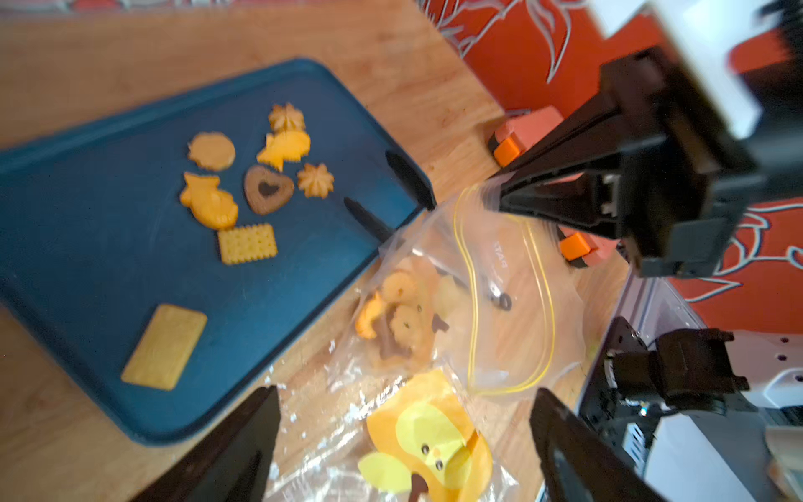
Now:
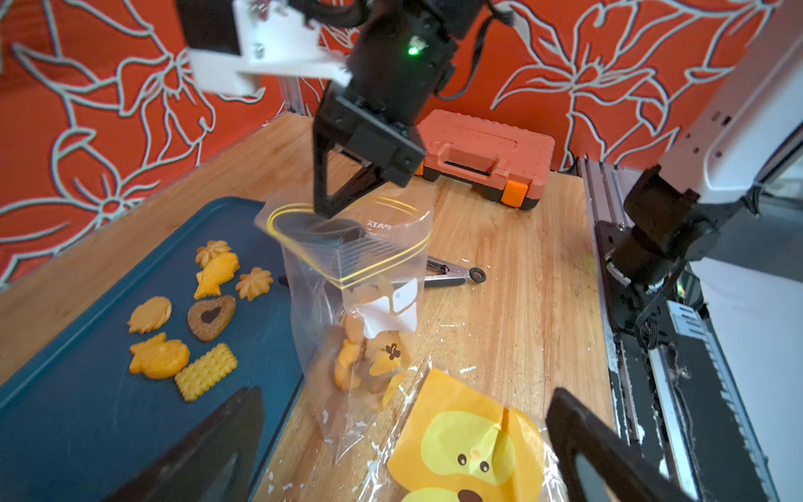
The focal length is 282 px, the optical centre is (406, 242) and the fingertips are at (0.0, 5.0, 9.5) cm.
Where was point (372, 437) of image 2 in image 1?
[362, 386]
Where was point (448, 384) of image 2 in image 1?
[439, 382]
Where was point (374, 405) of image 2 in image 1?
[375, 361]
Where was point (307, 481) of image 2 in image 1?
[298, 391]
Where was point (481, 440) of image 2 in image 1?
[445, 444]
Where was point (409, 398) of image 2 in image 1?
[403, 375]
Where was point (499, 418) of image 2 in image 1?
[467, 436]
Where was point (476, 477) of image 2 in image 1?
[430, 469]
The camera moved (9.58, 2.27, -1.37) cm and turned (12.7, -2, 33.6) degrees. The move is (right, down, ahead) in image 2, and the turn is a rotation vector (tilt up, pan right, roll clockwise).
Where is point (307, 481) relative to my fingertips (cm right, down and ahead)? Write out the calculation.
Match in image 1: (298, 391)
Lens distortion: small
With the camera's turn undone = (298, 391) rotated by (-12.7, 2, -33.6) degrees = (427, 520)
Disparity in x = 427 - 307 = 120 px
Pixels from centre = 427 - 406 = 21 px
Depth = (focal length × move right - pixels from centre × move ahead) / disparity = (282 × 9.58 - 21 × (-1.37)) / 120 = (2701.56 - (-28.77)) / 120 = 2730.33 / 120 = 22.8 cm
Right of the camera ≈ -8.0 cm
Down from the camera ≈ 18.1 cm
Offset = (right, down, depth) - fingertips = (-8.0, 18.1, 22.8) - (0.0, 5.0, 9.5) = (-8.0, 13.1, 13.3) cm
Is that point where the fingertips would close? no
